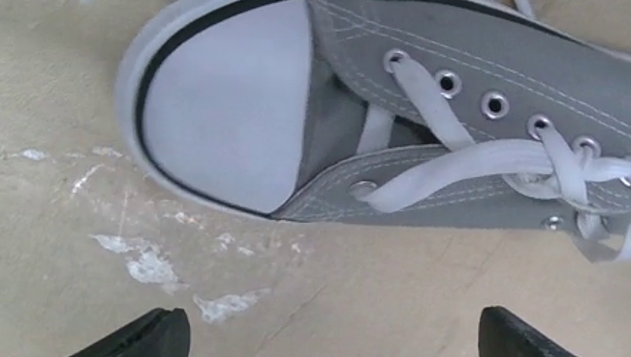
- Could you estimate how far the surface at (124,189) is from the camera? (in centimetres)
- 22.5 cm
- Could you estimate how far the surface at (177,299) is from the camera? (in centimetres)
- 25.1 cm
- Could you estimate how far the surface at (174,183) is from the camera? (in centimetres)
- 20.1 cm
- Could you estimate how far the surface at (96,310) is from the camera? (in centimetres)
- 24.2 cm
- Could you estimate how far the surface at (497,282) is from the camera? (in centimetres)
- 30.7 cm
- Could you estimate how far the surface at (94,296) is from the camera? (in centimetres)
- 23.9 cm
